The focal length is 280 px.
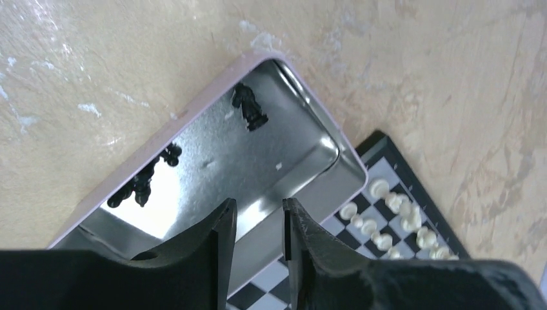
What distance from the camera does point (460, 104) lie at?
24.8 centimetres

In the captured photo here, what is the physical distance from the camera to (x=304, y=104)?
20.9cm

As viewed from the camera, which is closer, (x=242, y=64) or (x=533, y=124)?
(x=242, y=64)

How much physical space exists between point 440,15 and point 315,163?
15.0 cm

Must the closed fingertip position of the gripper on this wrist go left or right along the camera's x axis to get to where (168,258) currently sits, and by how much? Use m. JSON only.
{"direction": "left", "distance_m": 0.019}

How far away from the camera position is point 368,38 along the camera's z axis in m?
0.205

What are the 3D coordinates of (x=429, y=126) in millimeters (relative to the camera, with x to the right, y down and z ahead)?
(137, -28, 249)

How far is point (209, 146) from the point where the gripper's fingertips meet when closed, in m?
0.080

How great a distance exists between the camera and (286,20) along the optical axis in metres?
0.187

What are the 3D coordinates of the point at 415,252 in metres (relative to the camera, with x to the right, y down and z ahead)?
(0.143, 0.099, 0.286)

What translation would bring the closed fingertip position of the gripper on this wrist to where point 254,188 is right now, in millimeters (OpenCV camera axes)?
(-11, 0, 80)

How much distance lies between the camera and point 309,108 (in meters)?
0.210

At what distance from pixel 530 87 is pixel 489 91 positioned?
0.048 m

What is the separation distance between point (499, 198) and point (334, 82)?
0.255 meters

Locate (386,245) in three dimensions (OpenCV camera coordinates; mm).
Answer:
(105, 85, 266)

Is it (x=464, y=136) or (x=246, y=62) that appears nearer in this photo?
(x=246, y=62)

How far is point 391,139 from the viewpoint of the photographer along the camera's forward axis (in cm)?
24.5

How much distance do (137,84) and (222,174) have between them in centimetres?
8.7

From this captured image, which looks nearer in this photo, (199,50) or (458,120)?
(199,50)

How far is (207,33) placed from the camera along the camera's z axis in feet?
0.585

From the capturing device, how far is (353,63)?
209mm

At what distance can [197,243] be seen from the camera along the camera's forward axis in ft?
0.271

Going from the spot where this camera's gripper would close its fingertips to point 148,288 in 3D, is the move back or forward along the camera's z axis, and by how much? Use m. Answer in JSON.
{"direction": "back", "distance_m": 0.102}

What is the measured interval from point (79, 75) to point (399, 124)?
24.2 centimetres

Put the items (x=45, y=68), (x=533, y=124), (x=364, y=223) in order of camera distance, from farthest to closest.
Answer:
1. (x=533, y=124)
2. (x=364, y=223)
3. (x=45, y=68)

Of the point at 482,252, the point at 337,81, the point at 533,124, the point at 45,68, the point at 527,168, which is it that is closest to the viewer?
the point at 45,68

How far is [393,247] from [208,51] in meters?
0.245
